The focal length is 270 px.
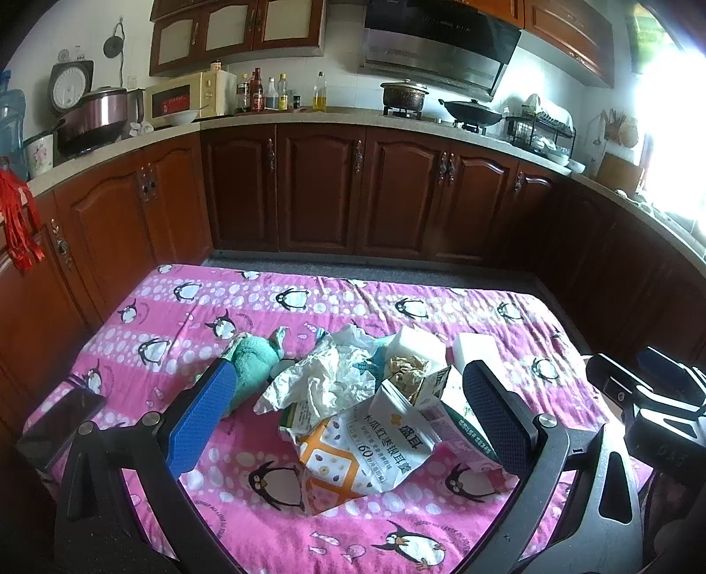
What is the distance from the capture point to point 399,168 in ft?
3.78

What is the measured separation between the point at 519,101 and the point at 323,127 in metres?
1.45

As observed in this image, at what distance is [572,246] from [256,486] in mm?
1686

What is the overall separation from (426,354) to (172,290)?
42.2 cm

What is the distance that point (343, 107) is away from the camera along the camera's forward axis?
4.552 ft

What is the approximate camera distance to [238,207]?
4.078 ft

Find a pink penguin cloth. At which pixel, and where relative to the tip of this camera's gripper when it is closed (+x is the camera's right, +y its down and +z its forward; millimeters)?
[185, 309], offset (-262, -4, 247)

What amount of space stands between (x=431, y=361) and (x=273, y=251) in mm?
1256

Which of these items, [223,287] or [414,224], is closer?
[223,287]

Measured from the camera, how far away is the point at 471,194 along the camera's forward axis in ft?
3.99

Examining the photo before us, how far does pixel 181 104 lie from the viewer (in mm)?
1002

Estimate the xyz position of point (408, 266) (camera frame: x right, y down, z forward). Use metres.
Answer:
(0.320, -0.129, 1.464)

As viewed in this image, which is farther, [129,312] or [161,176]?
[161,176]

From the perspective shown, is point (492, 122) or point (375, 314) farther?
point (492, 122)

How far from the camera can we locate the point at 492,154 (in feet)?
3.56

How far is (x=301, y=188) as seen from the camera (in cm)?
120.5

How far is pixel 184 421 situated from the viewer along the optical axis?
0.07 meters

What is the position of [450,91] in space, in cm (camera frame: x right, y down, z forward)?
(63.6, -125.9, 130.7)
